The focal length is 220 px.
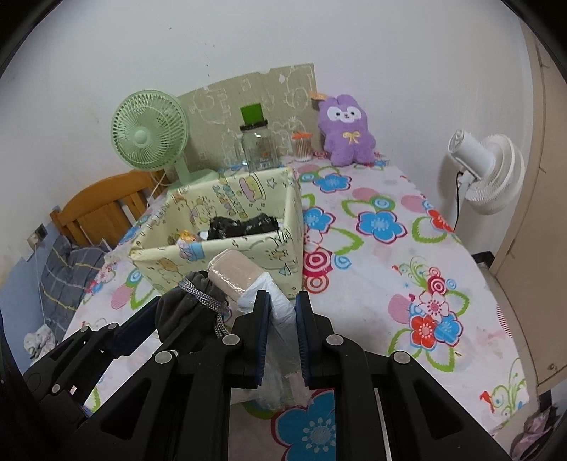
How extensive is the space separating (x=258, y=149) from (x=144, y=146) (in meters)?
0.282

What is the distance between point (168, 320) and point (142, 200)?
0.797 meters

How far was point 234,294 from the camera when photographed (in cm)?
12.9

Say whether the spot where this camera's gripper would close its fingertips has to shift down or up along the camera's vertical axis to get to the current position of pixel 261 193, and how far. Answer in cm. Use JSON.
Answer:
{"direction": "up", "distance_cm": 11.0}

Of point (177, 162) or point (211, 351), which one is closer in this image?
point (211, 351)

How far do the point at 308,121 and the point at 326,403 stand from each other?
66.1cm

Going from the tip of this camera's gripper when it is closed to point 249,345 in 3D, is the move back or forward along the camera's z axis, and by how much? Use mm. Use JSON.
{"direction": "back", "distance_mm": 54}

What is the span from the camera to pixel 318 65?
0.460 m

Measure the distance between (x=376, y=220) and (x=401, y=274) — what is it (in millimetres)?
116

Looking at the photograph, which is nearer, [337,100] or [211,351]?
[211,351]

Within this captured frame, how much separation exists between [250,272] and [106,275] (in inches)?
16.75

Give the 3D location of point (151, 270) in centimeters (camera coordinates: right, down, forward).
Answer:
(-15.2, 3.2, 22.1)

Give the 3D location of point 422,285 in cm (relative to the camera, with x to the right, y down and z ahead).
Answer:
(16.7, 5.1, 21.8)

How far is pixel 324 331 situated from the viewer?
0.283ft

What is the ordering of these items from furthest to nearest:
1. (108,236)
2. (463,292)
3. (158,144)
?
(108,236) → (158,144) → (463,292)

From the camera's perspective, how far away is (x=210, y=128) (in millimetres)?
592

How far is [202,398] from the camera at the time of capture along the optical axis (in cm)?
4.8

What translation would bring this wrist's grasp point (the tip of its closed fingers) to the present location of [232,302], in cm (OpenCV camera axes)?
(-3.4, 0.2, 0.7)

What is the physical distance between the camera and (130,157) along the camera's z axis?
42.4cm

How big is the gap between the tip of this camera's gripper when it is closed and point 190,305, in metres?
0.061

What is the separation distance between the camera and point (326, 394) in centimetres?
15.8

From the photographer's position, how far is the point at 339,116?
0.477m

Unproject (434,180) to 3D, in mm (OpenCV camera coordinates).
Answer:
(582, -238, 656)

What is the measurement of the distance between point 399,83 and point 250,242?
68.0cm

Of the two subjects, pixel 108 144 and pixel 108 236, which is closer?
pixel 108 144

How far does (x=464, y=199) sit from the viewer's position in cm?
52.0

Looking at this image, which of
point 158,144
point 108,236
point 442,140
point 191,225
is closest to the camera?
point 191,225
